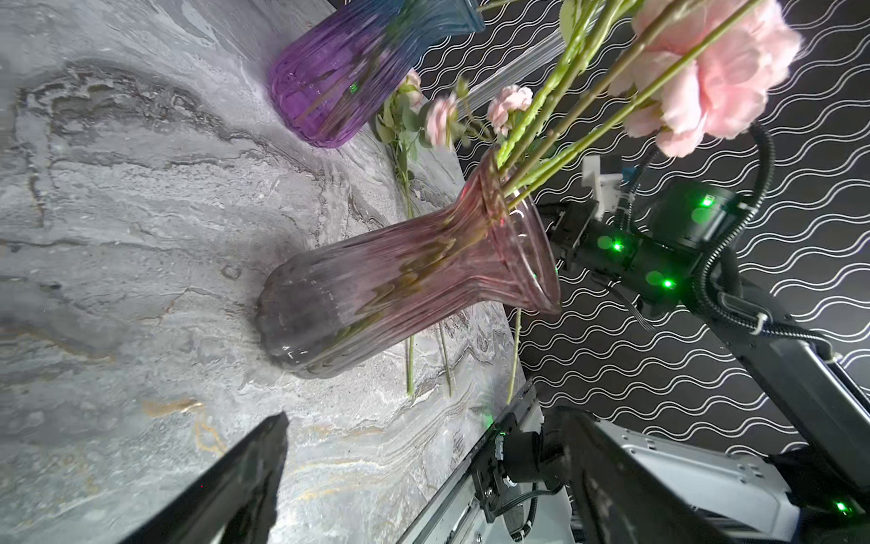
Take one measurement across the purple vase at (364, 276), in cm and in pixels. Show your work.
True size: about 22.2 cm
Endpoints: (257, 306), (542, 227)
Apparent size = sqrt((542 - 257)^2 + (306 - 227)^2) = 296 px
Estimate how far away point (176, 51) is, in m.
0.257
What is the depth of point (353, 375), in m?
0.301
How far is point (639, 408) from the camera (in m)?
0.616
